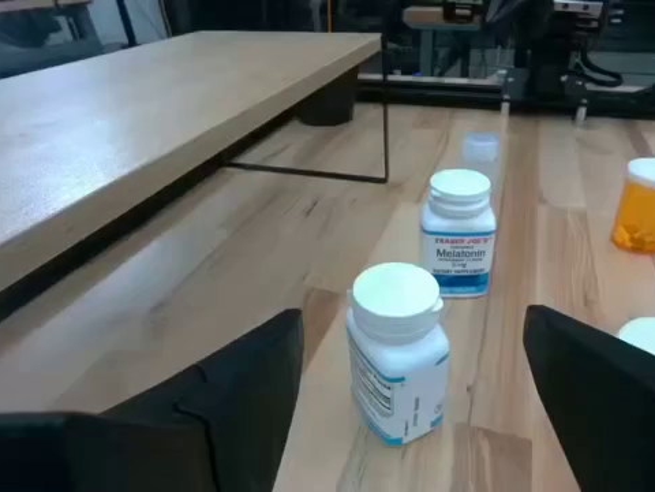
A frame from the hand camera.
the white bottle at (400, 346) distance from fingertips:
86 mm
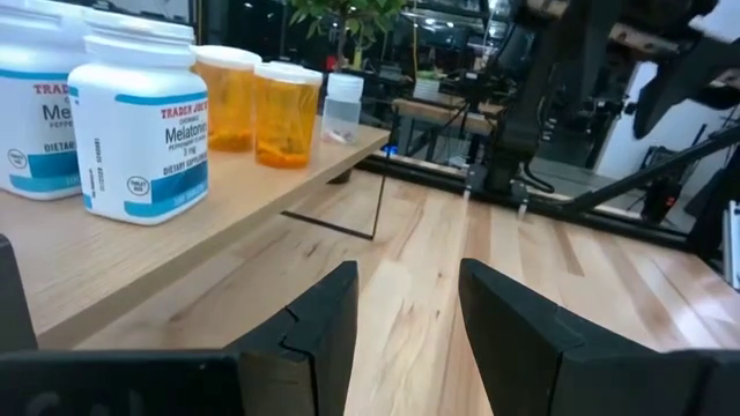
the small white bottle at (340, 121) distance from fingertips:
279 mm
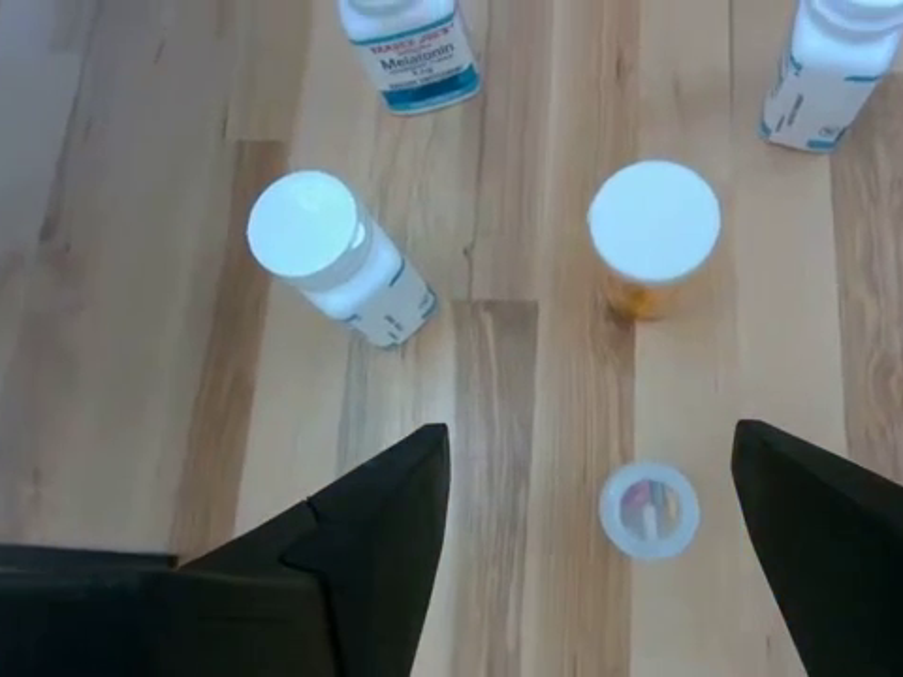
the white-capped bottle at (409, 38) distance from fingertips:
218 mm
